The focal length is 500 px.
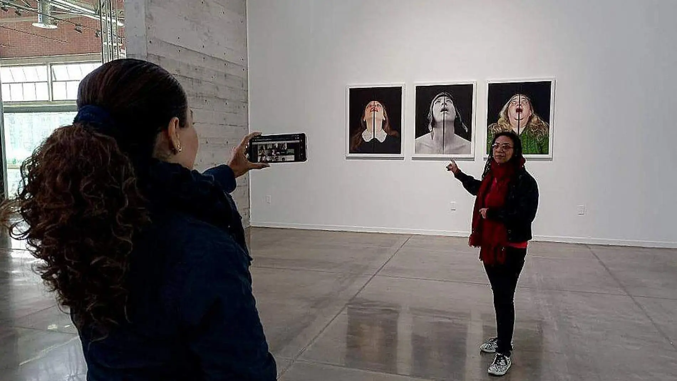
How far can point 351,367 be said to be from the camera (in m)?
3.38

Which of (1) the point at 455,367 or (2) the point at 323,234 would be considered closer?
(1) the point at 455,367

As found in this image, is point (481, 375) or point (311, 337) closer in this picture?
point (481, 375)

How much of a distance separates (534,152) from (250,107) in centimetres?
494

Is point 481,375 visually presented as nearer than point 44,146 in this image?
No

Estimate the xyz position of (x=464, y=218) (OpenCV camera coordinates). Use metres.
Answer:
(2.05, 0.46, 8.16)

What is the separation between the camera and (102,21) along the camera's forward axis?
8172 millimetres

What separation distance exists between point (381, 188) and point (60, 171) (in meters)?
7.84

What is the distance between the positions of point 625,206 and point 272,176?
19.0ft

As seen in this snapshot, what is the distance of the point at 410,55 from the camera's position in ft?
27.1

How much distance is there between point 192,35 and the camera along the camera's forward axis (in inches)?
292

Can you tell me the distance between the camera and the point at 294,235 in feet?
27.8

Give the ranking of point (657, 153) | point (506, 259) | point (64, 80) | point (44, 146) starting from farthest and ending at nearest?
point (64, 80) > point (657, 153) > point (506, 259) > point (44, 146)

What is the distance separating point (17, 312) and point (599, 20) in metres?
8.22

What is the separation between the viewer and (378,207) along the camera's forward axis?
8609 millimetres

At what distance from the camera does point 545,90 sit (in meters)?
7.65

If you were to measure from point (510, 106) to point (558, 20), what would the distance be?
1.44m

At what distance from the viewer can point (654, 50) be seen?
7.25 meters

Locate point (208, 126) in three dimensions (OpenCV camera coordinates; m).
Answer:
(-2.03, -1.00, 7.82)

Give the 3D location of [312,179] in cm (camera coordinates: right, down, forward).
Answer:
(-47, -20, 893)

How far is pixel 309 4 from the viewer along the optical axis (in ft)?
28.5

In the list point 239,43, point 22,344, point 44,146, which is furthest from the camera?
point 239,43

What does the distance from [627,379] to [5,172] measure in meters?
10.7
